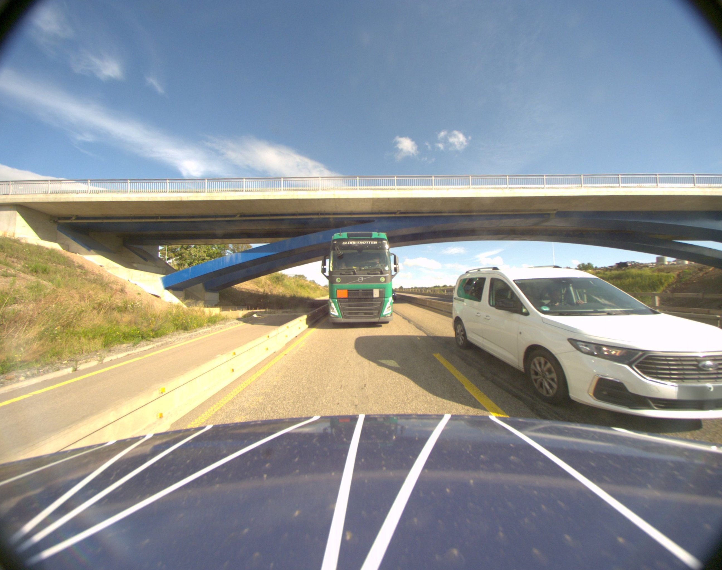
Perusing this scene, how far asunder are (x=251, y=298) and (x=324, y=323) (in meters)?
22.4

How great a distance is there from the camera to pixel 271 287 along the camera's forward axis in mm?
36186

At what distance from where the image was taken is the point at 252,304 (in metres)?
29.3

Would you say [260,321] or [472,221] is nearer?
[260,321]

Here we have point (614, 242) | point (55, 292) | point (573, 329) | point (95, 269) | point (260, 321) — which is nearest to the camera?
point (573, 329)

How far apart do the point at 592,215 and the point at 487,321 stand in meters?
21.8

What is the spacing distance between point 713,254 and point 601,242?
9856mm

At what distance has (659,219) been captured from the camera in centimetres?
1912

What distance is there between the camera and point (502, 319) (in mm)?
4237

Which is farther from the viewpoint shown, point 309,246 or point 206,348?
point 309,246

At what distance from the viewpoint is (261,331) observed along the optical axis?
400 inches

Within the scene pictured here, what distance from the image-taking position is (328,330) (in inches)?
390

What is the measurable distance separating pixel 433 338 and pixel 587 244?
28588 millimetres

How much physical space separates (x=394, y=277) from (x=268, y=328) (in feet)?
19.0

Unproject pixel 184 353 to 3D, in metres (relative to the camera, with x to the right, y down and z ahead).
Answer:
(-4.88, 1.80, 6.96)

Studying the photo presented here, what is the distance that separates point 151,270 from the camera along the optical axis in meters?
21.9

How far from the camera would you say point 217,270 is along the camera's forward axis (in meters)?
19.0

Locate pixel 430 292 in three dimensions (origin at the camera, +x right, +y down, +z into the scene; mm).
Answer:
(11918, 828, 44397)

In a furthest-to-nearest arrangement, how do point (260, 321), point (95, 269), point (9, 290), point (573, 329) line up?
point (95, 269), point (260, 321), point (9, 290), point (573, 329)

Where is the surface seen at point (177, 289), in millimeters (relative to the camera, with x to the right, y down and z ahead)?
(-14437, 158, 19817)

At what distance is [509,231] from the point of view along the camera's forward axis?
23553 millimetres

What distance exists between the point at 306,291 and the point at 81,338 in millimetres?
39403

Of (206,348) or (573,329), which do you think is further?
(206,348)
